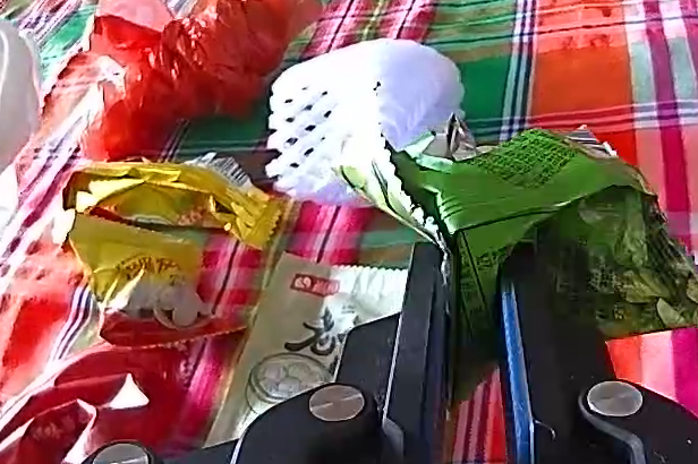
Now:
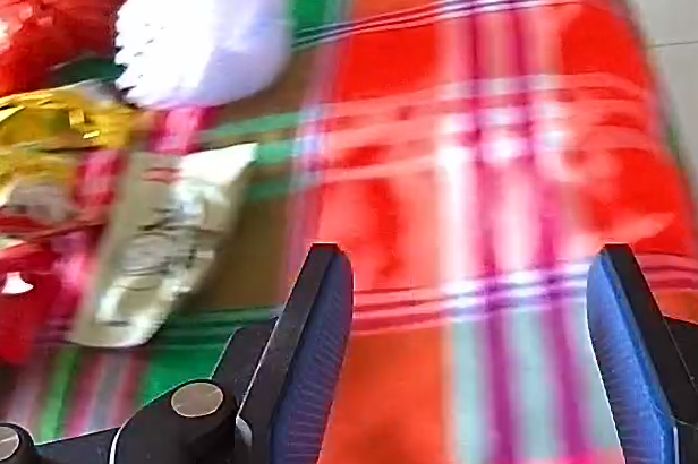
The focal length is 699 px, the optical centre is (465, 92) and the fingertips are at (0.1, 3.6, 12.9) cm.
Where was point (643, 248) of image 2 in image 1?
out of view
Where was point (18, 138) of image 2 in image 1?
[138, 209]
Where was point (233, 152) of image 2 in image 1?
[398, 274]
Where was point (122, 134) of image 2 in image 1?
[263, 226]
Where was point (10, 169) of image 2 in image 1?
[133, 262]
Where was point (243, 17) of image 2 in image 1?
[416, 112]
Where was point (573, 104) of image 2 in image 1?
out of view
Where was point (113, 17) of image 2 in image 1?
[262, 88]
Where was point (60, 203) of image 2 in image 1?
[188, 303]
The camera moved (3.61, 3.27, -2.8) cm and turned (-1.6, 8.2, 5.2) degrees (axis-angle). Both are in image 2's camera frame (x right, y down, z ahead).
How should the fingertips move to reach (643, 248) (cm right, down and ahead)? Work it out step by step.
Same point in image 1: out of view, so can't triangulate
Depth by eye ≈ 19.5 cm
Right of the camera ≈ 5.2 cm
Down from the camera ≈ 4.5 cm
From the fingertips = (right, down, depth) - fingertips = (5.2, 4.5, 19.5) - (0.1, 3.6, 12.9) = (5.1, 0.9, 6.6) cm
Between the fingers? no
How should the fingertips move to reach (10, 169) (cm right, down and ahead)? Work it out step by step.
Same point in image 1: (133, 262)
Lens distortion: too large to triangulate
Depth by eye ≈ 21.9 cm
Right of the camera ≈ -16.9 cm
Down from the camera ≈ 2.9 cm
From the fingertips = (right, down, depth) - fingertips = (-16.9, 2.9, 21.9) - (0.1, 3.6, 12.9) = (-17.0, -0.7, 9.0) cm
Between the fingers? no
